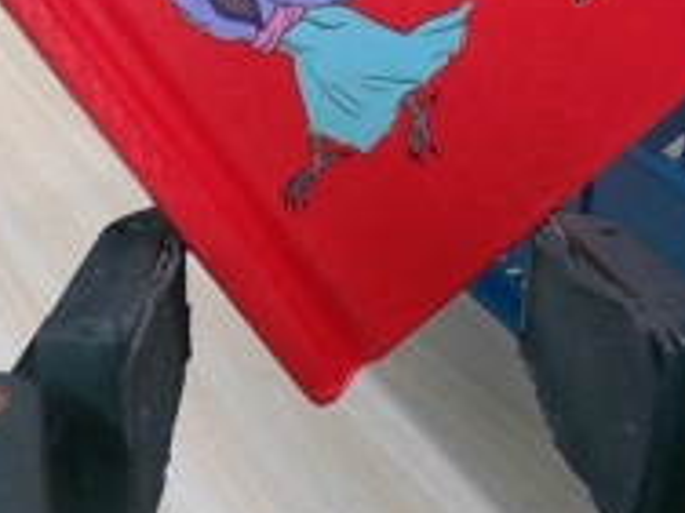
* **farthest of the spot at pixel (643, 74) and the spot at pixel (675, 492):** the spot at pixel (643, 74)
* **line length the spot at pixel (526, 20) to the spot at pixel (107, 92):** 2 in
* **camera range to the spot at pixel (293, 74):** 3 in
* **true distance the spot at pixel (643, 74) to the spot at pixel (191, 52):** 2 in
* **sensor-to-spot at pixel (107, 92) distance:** 3 in
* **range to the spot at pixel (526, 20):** 4 in
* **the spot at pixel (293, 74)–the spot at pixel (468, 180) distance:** 1 in
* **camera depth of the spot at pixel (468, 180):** 4 in
